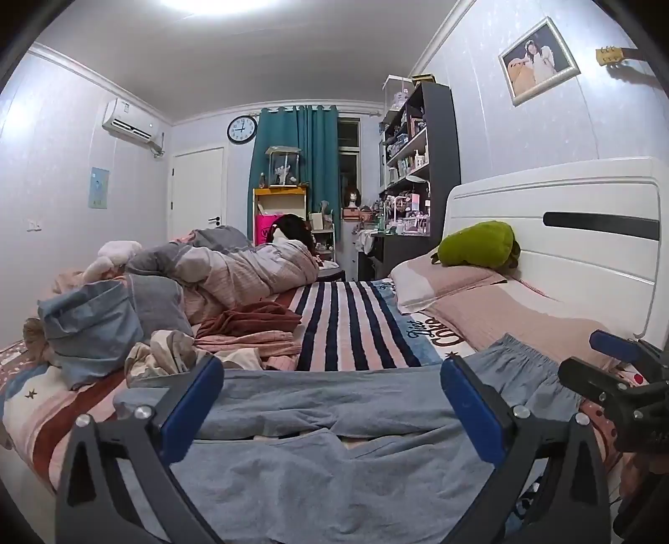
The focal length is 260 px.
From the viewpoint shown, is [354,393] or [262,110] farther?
[262,110]

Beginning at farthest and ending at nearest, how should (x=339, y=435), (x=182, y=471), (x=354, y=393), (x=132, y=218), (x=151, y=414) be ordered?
(x=132, y=218) → (x=354, y=393) → (x=339, y=435) → (x=182, y=471) → (x=151, y=414)

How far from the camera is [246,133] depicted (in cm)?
285.7

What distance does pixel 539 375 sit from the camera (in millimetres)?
334

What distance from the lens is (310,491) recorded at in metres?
0.229

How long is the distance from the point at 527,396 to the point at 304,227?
7.161 feet

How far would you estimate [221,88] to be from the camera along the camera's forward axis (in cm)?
220.0

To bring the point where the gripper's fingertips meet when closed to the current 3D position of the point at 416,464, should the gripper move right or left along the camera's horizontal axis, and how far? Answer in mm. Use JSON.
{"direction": "right", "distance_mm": 113}

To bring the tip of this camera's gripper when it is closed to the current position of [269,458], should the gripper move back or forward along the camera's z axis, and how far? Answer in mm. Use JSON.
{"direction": "forward", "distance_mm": 135}

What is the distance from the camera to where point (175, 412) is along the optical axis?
0.225 ft

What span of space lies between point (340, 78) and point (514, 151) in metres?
2.237

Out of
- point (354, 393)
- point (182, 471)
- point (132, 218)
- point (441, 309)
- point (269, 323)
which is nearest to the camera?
point (182, 471)

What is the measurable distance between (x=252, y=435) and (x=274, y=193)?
285.0cm

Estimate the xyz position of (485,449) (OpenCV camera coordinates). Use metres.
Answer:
(0.056, 0.061, 0.067)

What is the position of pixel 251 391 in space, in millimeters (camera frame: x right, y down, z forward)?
(-157, 210, 443)

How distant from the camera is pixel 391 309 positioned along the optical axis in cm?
102.3

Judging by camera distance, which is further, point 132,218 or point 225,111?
point 225,111

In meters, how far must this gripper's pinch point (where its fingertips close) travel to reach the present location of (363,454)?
0.279

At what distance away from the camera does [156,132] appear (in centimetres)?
227.7

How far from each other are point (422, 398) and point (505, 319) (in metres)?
0.389

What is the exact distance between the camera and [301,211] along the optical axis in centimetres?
297.4

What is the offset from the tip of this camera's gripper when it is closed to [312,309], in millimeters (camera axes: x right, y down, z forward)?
(-83, 78, 913)

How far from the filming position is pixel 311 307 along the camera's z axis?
3.514 ft

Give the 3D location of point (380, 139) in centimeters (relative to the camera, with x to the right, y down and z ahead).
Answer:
(62.4, -187.3, 296.5)

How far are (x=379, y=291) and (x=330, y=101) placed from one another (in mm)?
2830

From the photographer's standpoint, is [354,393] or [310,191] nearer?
[354,393]

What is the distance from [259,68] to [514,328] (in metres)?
3.041
